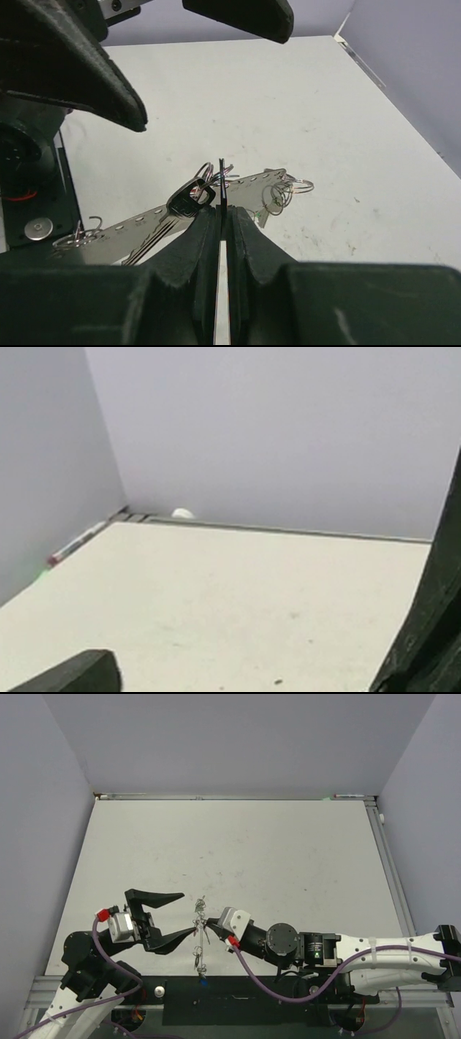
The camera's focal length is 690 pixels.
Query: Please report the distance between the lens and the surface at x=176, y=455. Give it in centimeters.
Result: 107.1 cm.
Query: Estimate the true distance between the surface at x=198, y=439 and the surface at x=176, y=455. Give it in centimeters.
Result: 5.2 cm.
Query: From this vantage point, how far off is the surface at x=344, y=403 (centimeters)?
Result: 89.3 cm.
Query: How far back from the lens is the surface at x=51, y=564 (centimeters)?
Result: 102.3 cm.
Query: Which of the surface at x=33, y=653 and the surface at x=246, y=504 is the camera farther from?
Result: The surface at x=246, y=504.
